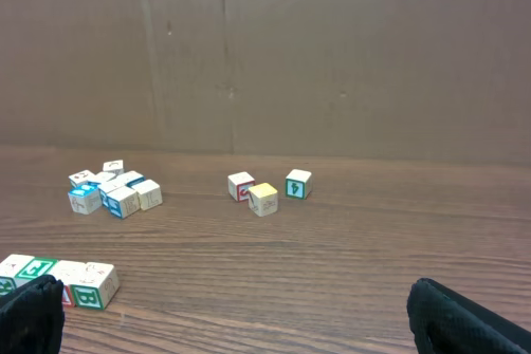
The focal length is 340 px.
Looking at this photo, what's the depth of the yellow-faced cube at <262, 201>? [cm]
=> About 44.7 centimeters.
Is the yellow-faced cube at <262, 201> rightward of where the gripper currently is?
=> Yes.
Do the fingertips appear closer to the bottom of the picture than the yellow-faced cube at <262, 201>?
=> Yes.
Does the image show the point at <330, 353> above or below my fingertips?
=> Below.
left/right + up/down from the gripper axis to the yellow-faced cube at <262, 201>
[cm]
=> 2.2 centimeters to the right / 15.3 centimeters down.
